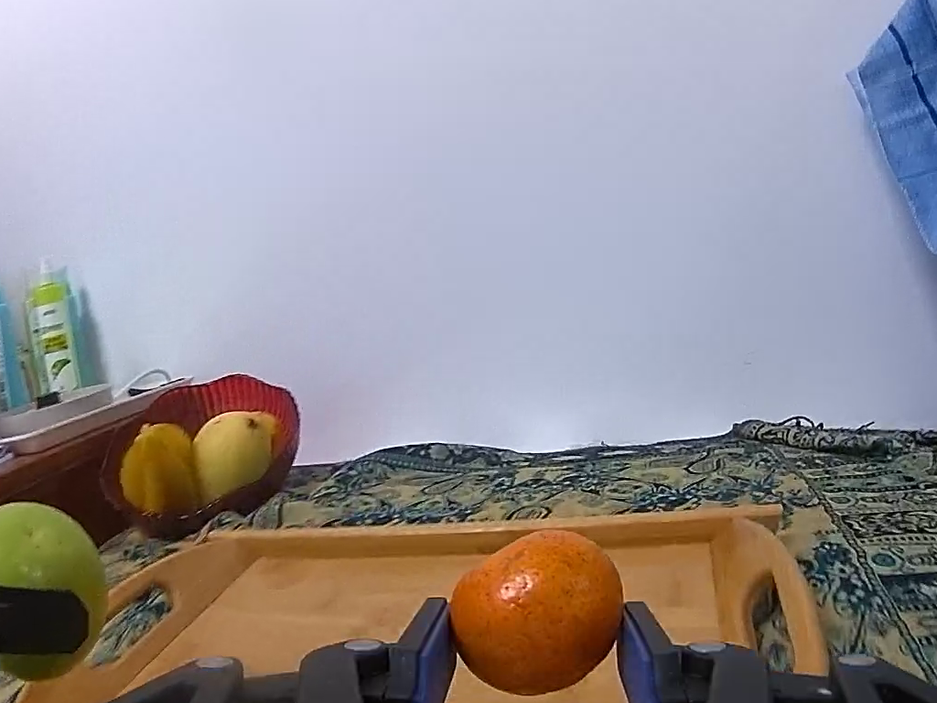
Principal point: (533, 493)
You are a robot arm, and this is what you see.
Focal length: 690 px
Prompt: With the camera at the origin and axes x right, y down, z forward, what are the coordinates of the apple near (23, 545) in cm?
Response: -15.8, 2.9, 16.6

